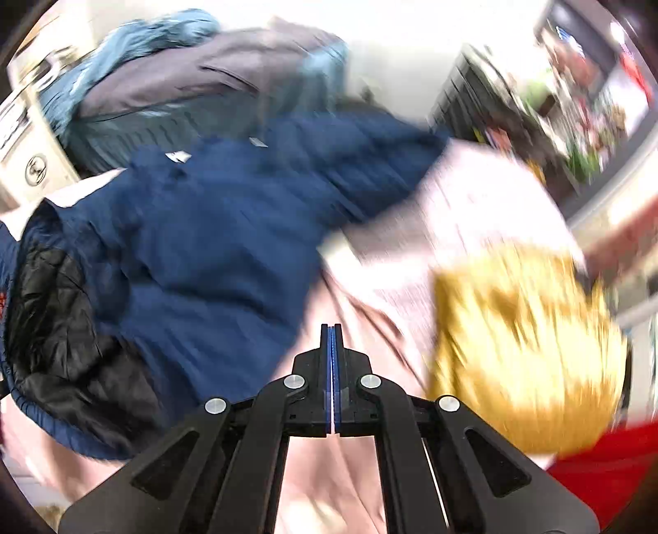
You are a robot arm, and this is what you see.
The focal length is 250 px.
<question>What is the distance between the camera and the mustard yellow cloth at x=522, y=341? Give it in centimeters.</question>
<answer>21.6 cm</answer>
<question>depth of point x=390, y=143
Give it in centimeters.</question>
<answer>31.2 cm</answer>
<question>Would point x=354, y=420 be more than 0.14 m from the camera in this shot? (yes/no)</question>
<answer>No</answer>
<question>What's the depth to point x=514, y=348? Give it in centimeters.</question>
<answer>21.6 cm</answer>
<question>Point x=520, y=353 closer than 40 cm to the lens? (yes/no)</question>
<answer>Yes</answer>
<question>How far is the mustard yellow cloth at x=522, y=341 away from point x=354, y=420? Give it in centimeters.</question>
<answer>26.5 cm</answer>
